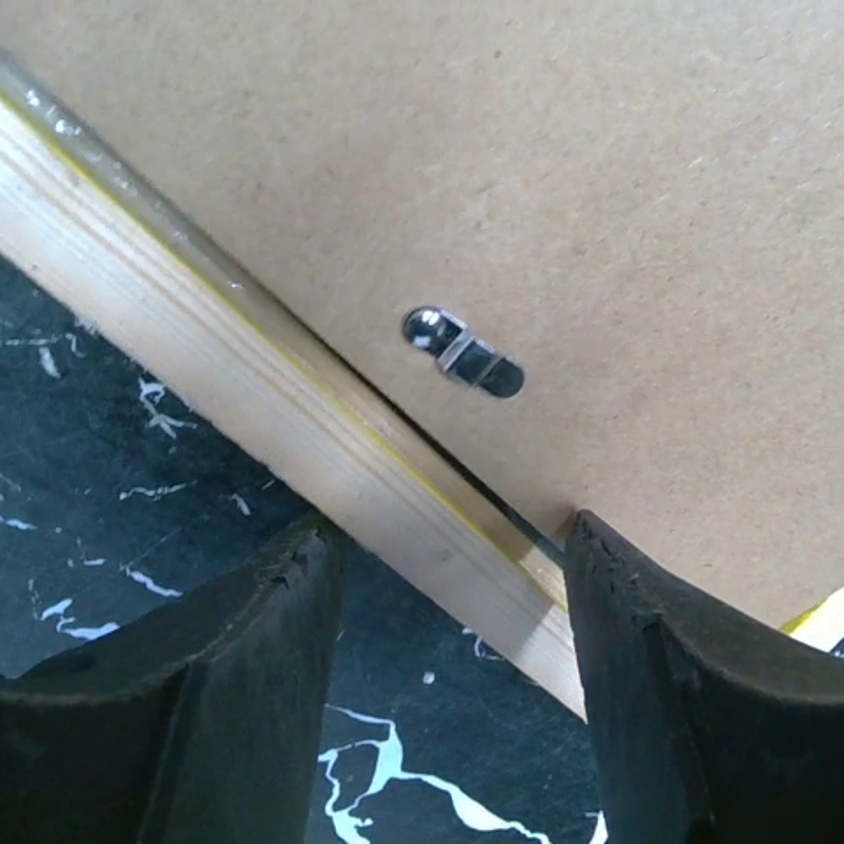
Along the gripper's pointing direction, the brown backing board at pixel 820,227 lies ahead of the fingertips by 2.7 cm.
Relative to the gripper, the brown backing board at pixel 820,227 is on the right.
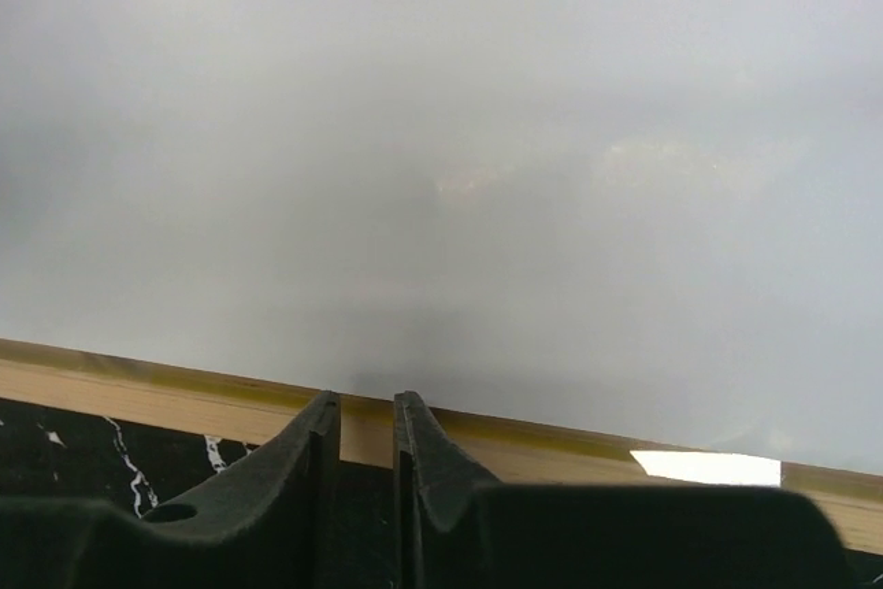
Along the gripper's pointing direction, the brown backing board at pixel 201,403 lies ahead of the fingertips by 2.3 cm.
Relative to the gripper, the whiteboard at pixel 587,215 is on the right.
